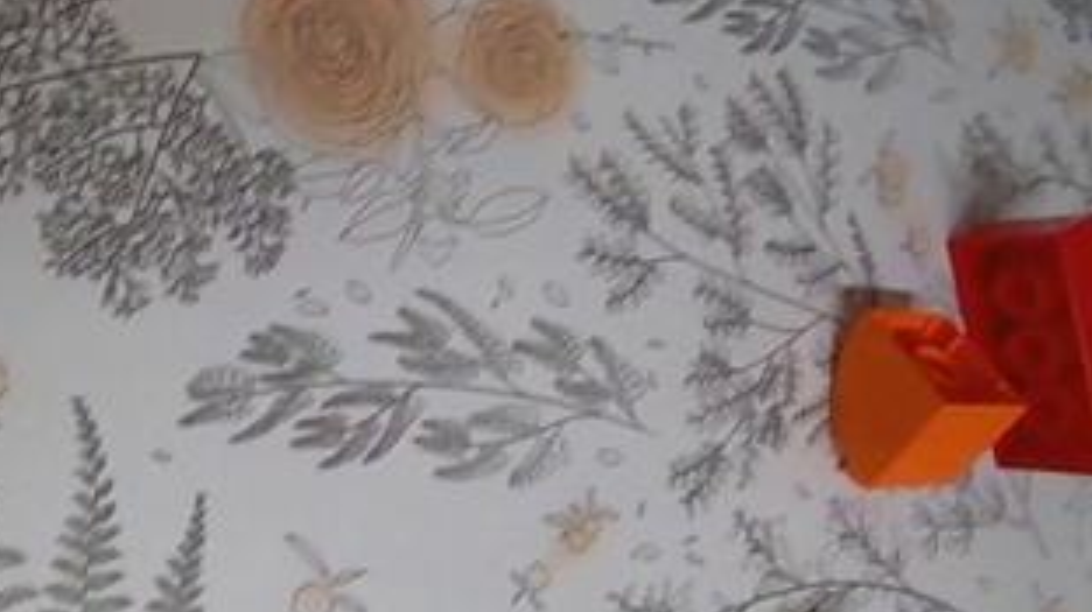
Is the width of the orange lego at column 922, row 403 small enough for fingers that open to 0.89 inches? Write 1 for yes and 0 for no.
=> 0
Toward the orange lego at column 922, row 403, does the red lego at column 1041, row 306 need to move up or down in the image?
=> down
Centring the red lego at column 1041, row 306 horizontally in the frame: does it need to travel right or left?
=> left
